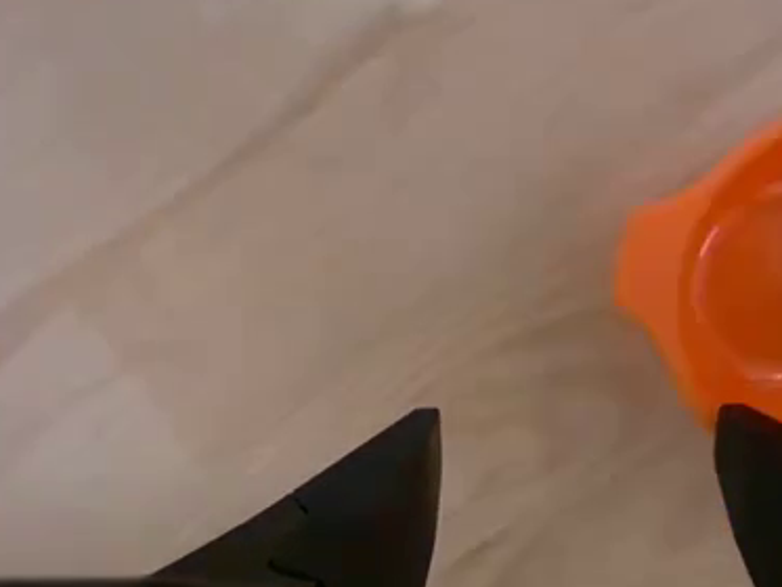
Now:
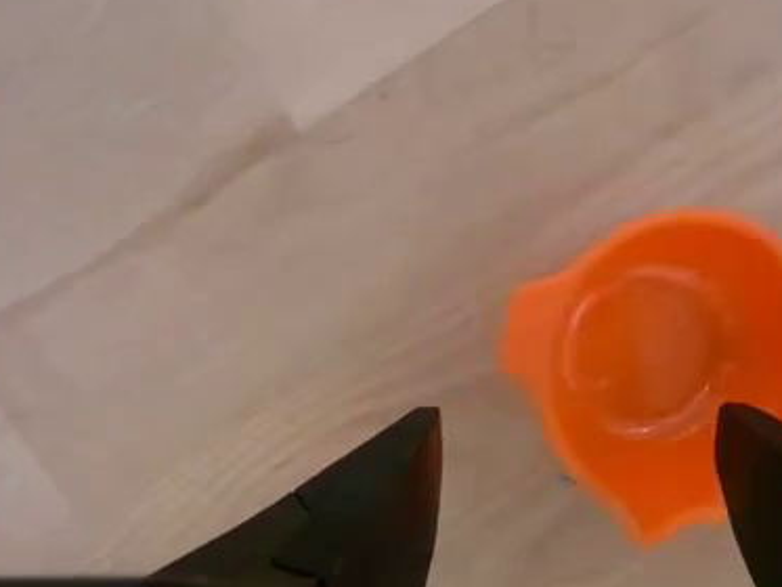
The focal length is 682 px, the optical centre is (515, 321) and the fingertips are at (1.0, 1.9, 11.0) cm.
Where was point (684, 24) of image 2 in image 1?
out of view
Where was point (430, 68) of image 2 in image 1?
out of view
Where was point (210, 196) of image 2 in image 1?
[318, 100]
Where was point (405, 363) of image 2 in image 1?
[534, 289]
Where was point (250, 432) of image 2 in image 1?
[371, 371]
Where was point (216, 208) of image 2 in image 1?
[323, 116]
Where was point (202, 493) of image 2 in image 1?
[328, 437]
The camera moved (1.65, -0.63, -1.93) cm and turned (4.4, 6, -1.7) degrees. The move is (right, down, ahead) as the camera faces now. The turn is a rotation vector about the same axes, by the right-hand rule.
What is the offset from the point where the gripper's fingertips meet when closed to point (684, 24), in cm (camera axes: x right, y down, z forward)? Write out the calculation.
In image 1: out of view, so can't triangulate
Estimated depth ≈ 15.4 cm
Right of the camera = (x - centre x) × depth / focal length = (684 - 515) × 15.4 / 682 = 3.8 cm
Down from the camera = (y - centre y) × depth / focal length = (24 - 321) × 15.4 / 682 = -6.7 cm
Offset = (right, down, depth) - fingertips = (3.8, -6.7, 15.4) - (1.0, 1.9, 11.0) = (2.8, -8.6, 4.4) cm
Would the fingertips close on that exact spot? no
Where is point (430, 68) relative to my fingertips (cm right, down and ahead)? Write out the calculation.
In image 1: out of view, so can't triangulate
Estimated depth ≈ 15.1 cm
Right of the camera = (x - centre x) × depth / focal length = (430 - 515) × 15.1 / 682 = -1.9 cm
Down from the camera = (y - centre y) × depth / focal length = (68 - 321) × 15.1 / 682 = -5.6 cm
Offset = (right, down, depth) - fingertips = (-1.9, -5.6, 15.1) - (1.0, 1.9, 11.0) = (-2.9, -7.5, 4.1) cm
Would the fingertips close on that exact spot? no
